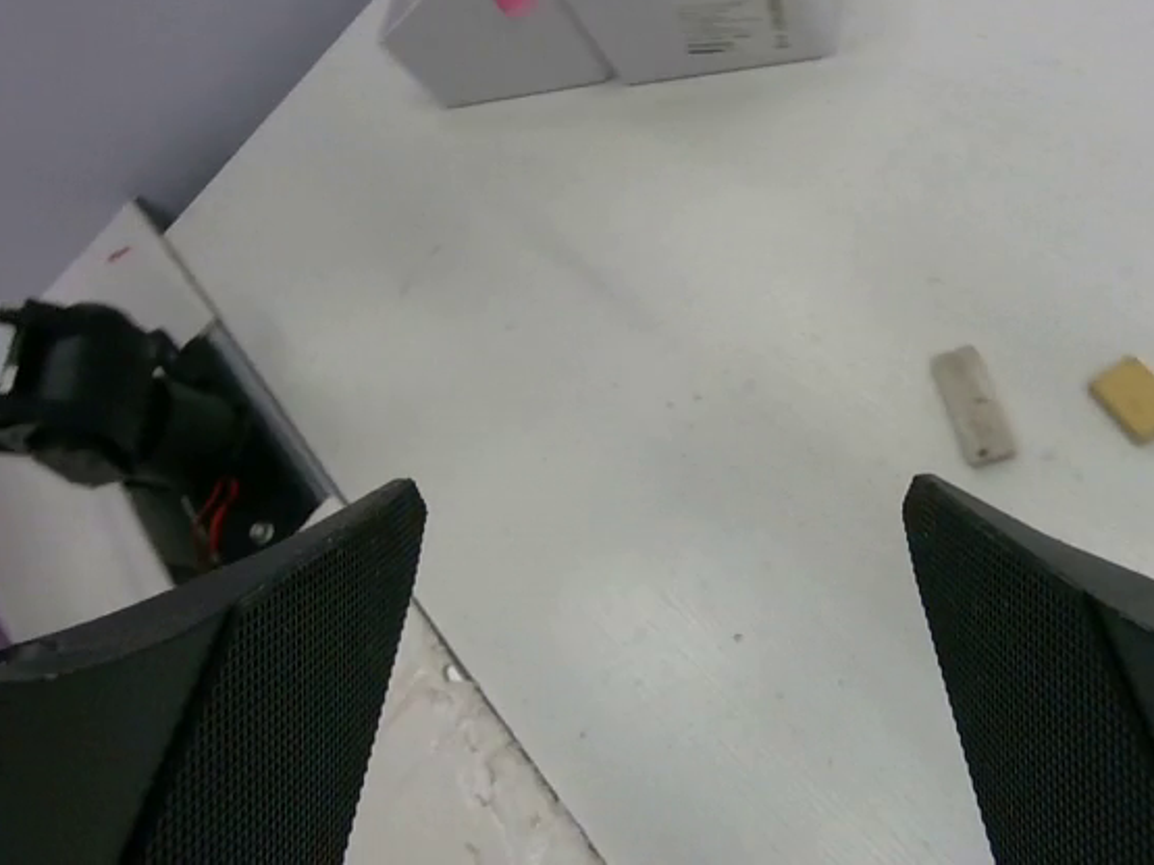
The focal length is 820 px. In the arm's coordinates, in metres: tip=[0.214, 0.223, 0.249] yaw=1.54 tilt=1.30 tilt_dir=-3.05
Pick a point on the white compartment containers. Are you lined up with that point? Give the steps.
White compartment containers: at (676, 3)
Spot straight below the gripper: (891, 618)
Error right in the picture ≈ -0.074 m
Error up in the picture ≈ 0.326 m
Picture right, in the arm's axes = (cos(yaw), sin(yaw)) = (cos(1.54), sin(1.54)) = (0.031, 1.000)
Picture up, in the arm's axes = (-sin(yaw), cos(yaw)) = (-1.000, 0.031)
Move = error right × picture right + error up × picture up = -0.074 × (0.031, 1.000) + 0.326 × (-1.000, 0.031) = (-0.328, -0.064) m
New position = tip + move = (0.214, 0.223) + (-0.328, -0.064) = (-0.114, 0.159) m
Length of the move = √((-0.328)² + (-0.064)²) = 0.334 m
Lined up (within 0.02 m)? 0.334 ≥ 0.02, so no
